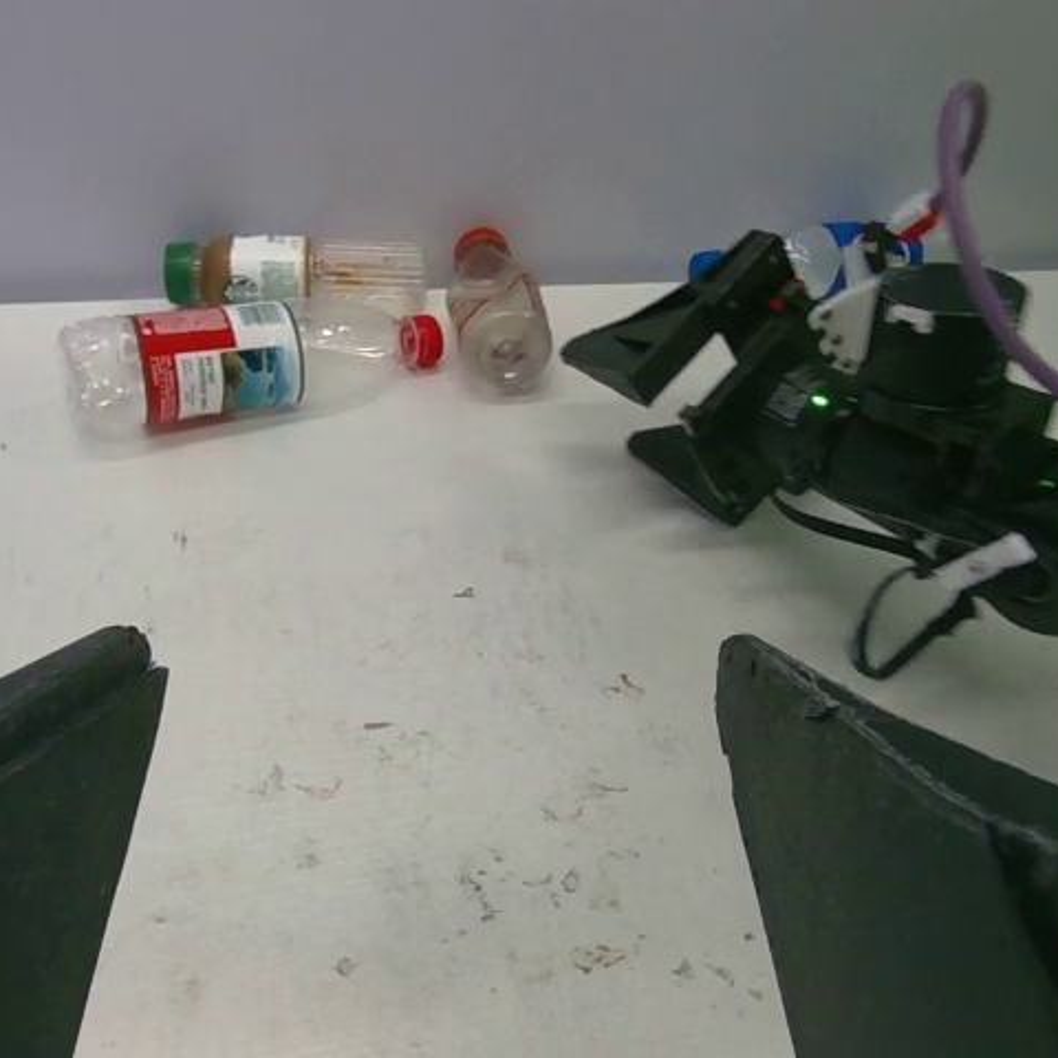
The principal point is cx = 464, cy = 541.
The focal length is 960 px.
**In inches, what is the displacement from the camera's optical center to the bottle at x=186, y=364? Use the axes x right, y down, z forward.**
(-6.1, -3.8, 20.8)

